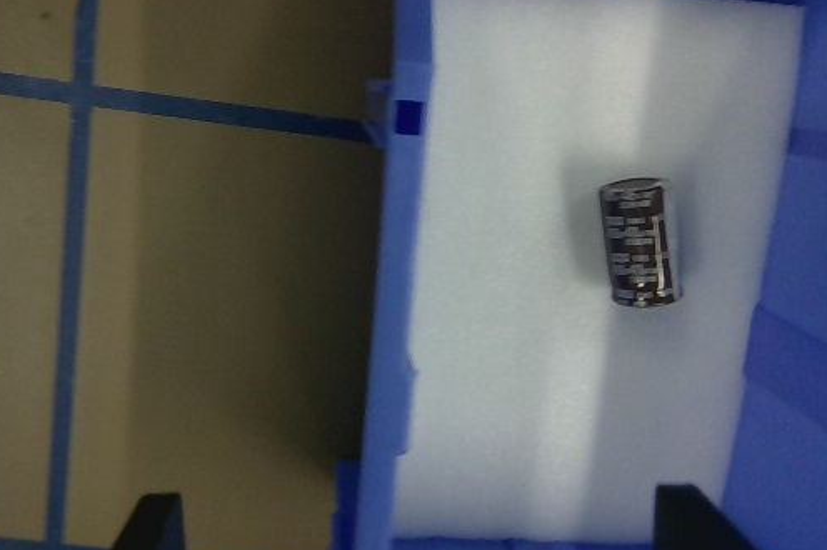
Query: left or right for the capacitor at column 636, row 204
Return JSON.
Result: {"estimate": "right"}
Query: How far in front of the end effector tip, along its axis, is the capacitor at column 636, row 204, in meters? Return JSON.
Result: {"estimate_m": 0.195}
